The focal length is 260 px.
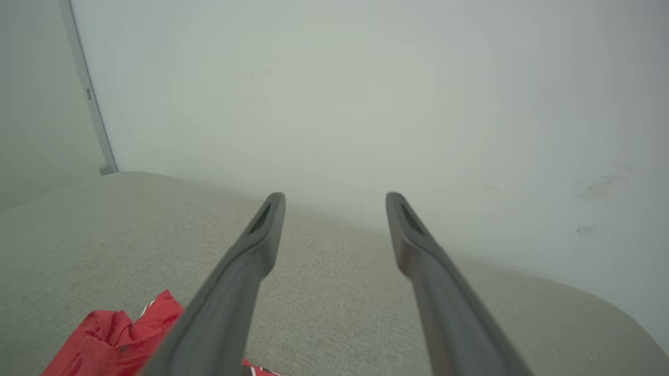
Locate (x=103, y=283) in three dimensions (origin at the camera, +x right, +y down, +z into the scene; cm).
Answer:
(-29.3, 12.6, 31.3)

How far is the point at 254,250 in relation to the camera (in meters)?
0.077

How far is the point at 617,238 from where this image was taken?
0.495 meters

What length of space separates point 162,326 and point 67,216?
368mm

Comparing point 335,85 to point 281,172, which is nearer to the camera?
point 335,85

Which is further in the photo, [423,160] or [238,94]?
[238,94]

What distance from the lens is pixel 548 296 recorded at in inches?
14.53

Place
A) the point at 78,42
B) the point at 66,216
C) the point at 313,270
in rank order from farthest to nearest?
the point at 78,42 > the point at 66,216 > the point at 313,270

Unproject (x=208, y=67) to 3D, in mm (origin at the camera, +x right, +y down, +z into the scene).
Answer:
(-334, -313, 675)

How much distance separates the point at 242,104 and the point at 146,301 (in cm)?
52.0

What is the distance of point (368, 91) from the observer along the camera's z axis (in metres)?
0.561

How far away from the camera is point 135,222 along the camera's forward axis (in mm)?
436

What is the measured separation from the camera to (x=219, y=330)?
0.188ft

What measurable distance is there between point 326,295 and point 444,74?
0.463m

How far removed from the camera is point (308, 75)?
0.592 m

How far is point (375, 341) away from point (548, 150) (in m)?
0.492

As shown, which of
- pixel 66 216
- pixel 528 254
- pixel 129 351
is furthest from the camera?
pixel 528 254

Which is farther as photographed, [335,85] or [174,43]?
[174,43]

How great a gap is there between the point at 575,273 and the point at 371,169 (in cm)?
51.1

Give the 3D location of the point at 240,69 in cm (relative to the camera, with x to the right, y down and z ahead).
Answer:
(-23.4, -29.3, 64.3)

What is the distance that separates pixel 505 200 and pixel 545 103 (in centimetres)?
20.5

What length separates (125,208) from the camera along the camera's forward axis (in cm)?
47.6

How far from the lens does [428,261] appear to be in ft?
0.248
